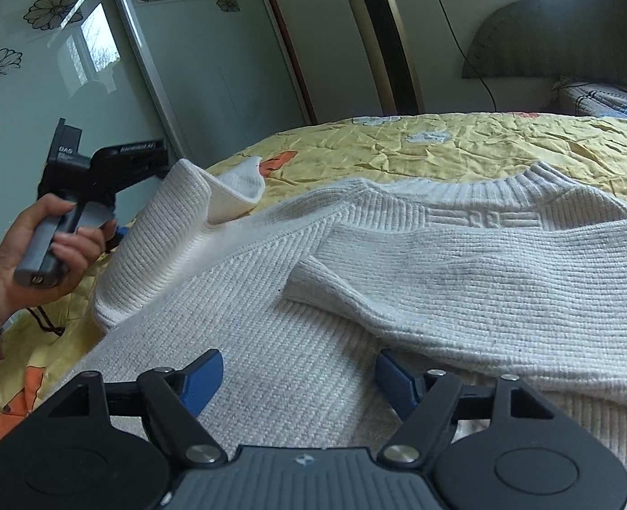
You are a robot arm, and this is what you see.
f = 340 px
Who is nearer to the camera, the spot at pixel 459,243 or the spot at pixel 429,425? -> The spot at pixel 429,425.
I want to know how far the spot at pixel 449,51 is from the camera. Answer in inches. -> 40.8 in.
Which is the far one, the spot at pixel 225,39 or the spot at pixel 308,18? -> The spot at pixel 308,18.
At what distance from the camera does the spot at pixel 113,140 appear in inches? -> 29.6 in.
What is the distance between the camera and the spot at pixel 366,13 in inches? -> 29.9 in.
